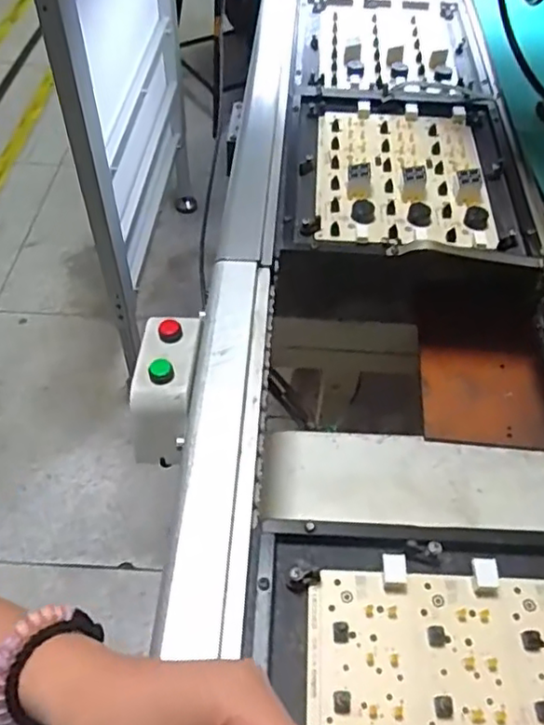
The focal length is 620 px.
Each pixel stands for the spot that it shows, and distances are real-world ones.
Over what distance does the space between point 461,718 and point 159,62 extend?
4.276ft

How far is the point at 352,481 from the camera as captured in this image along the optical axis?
52.5 cm

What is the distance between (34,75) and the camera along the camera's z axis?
2115 mm

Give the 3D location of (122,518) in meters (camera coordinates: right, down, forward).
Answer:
(-0.277, 0.290, 1.163)

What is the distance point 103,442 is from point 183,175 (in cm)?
79.1

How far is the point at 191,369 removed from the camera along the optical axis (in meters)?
0.455

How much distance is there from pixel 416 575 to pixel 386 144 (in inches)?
18.00

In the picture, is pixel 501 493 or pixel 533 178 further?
pixel 533 178

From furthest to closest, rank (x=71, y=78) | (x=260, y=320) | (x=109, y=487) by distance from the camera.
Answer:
(x=109, y=487) → (x=71, y=78) → (x=260, y=320)

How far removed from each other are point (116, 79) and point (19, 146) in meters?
0.993

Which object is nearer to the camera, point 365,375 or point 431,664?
point 431,664

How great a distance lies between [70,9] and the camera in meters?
0.772

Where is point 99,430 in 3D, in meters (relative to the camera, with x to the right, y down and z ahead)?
(-0.350, 0.138, 1.269)

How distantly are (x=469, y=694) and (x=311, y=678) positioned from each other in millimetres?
84

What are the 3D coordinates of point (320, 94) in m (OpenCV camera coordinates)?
(0.057, -0.310, 0.708)

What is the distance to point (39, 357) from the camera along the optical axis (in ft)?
4.628

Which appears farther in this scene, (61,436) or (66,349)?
(66,349)

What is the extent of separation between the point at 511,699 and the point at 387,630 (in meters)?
0.071

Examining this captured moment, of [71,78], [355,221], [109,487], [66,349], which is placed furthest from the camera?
[66,349]

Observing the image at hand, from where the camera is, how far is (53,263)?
1588 millimetres

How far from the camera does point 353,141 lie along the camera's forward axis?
655mm

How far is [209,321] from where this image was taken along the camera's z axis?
1.594 ft

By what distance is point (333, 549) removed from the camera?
37.7 cm
